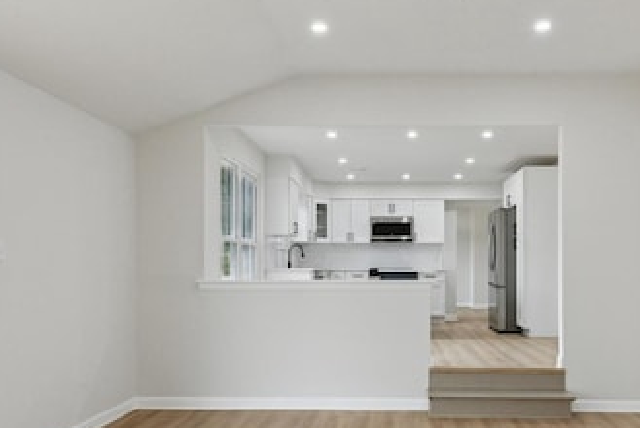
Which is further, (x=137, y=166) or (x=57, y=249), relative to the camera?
(x=137, y=166)

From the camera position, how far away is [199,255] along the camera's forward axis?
5188 mm

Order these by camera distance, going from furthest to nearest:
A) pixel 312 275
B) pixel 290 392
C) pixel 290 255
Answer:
pixel 290 255 → pixel 312 275 → pixel 290 392

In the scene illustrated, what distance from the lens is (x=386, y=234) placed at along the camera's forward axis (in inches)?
388

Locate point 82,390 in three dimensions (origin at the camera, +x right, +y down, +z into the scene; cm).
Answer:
(-168, 128, 438)

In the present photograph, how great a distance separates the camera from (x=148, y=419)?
4.78 meters

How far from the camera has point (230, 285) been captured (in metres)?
5.11

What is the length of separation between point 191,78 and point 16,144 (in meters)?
1.30

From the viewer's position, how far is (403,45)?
436 cm

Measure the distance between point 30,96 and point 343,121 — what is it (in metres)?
2.29

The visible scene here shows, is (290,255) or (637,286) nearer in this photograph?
(637,286)

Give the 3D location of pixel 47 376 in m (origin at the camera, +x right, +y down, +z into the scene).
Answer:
(-1.75, 1.07, 4.00)

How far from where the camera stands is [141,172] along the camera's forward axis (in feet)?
17.4

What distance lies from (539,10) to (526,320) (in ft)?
16.3

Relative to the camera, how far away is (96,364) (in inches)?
180

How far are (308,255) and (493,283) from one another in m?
3.08

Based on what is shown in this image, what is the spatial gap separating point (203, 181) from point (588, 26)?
128 inches

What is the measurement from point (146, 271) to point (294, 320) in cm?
133

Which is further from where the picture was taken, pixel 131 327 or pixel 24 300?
pixel 131 327

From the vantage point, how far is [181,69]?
4.36 m

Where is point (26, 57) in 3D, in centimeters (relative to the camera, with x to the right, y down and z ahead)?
(-165, -88, 362)

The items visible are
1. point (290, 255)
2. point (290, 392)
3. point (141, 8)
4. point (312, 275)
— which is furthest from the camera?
point (290, 255)

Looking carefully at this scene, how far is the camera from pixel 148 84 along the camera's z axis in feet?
14.6
